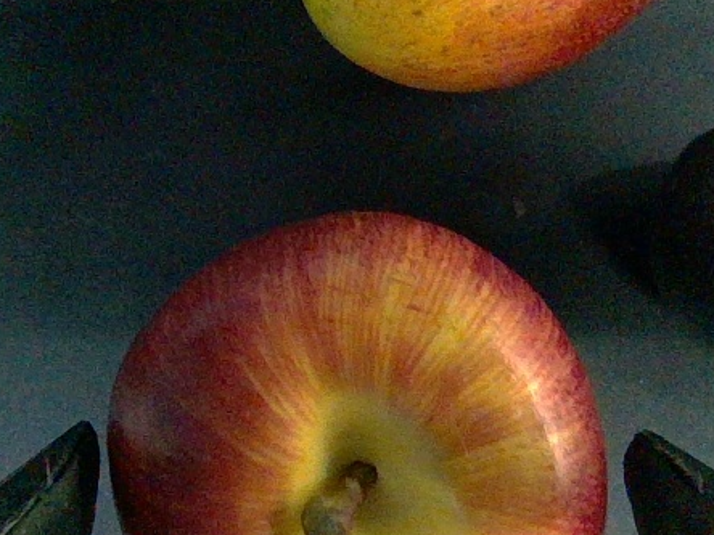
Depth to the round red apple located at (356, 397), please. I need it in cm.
8.1 cm.
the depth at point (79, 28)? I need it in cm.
14.8 cm.
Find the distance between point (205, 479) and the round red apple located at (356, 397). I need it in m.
0.022 m.
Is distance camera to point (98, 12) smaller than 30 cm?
Yes.
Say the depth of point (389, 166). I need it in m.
0.152 m.
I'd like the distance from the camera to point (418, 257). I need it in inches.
3.4 in.
